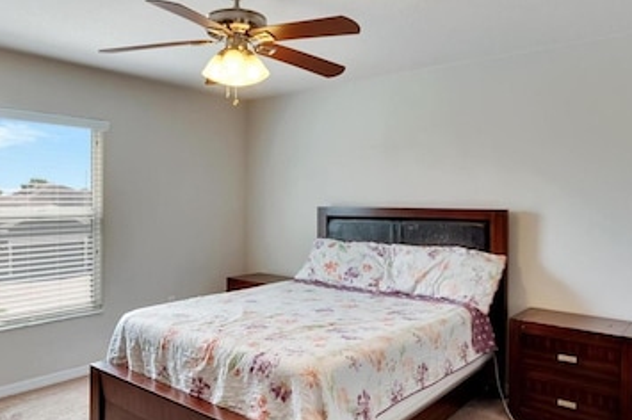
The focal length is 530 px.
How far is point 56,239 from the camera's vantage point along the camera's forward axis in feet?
12.6

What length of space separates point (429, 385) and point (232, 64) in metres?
1.90

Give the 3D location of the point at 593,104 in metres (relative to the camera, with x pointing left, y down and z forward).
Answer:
(-1.75, -0.67, 3.45)

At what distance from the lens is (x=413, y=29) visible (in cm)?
319

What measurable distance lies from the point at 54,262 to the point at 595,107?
3899mm

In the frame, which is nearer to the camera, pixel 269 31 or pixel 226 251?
pixel 269 31

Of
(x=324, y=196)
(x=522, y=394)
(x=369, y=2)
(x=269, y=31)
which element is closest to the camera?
(x=269, y=31)

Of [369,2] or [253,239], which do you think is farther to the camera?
[253,239]

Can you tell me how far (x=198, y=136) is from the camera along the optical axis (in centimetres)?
488

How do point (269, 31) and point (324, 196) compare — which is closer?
point (269, 31)

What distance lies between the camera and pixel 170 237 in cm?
464

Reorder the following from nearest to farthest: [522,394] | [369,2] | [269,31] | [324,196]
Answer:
[269,31], [369,2], [522,394], [324,196]

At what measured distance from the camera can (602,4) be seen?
9.26 feet

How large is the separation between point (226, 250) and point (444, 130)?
2.41m

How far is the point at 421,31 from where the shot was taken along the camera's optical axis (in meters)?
3.23

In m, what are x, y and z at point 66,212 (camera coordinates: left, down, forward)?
(1.91, 0.02, 3.90)

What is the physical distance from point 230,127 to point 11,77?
2.13 metres

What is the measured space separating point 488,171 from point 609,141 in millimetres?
776

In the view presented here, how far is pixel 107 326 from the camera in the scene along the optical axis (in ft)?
13.6

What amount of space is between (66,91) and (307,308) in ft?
7.98

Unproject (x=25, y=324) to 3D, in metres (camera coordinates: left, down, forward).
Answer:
(2.09, 0.82, 3.65)

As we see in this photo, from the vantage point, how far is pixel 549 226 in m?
3.63

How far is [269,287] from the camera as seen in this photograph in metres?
3.96
